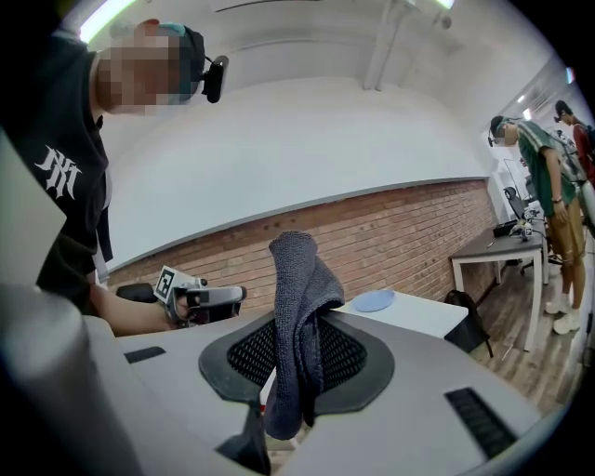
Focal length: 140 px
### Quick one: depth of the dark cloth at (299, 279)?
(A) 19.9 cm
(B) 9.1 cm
(B)

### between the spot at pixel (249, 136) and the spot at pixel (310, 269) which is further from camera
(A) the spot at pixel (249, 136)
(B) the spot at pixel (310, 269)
(A)

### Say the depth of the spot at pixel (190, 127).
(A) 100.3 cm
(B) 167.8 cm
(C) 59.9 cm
(A)

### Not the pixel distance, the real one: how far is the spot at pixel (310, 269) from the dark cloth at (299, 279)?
1.1 cm

